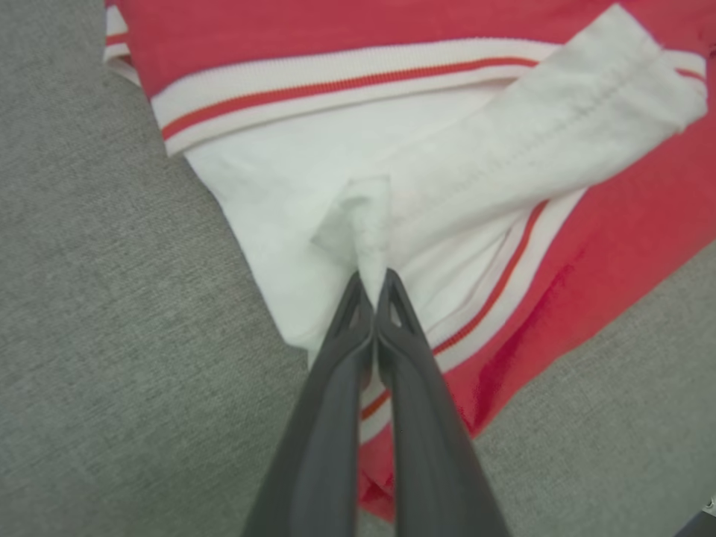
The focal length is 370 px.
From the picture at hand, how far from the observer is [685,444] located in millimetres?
135

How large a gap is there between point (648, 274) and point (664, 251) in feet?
0.036

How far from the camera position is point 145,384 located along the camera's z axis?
112 millimetres

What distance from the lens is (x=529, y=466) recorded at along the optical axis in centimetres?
12.5

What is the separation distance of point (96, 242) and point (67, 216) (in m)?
0.013

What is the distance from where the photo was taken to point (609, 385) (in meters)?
0.130

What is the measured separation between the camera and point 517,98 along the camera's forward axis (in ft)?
0.347

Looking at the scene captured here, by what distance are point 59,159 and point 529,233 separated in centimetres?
15.9

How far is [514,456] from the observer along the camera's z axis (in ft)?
0.408

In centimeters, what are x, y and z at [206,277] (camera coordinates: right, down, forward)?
(-4.8, 0.3, 11.6)

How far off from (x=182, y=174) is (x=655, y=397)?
0.189 metres

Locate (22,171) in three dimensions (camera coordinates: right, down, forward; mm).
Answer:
(-111, -32, 116)

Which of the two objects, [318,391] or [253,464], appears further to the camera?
[253,464]

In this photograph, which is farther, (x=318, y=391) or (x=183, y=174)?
(x=183, y=174)

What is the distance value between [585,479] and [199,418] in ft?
0.441

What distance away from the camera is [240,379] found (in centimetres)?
11.5

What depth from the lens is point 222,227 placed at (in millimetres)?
119

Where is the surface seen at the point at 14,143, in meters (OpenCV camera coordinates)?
(-0.116, -0.042, 0.117)

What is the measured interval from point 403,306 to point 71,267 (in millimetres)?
105

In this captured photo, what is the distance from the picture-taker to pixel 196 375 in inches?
4.46

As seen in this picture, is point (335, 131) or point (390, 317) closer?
point (390, 317)
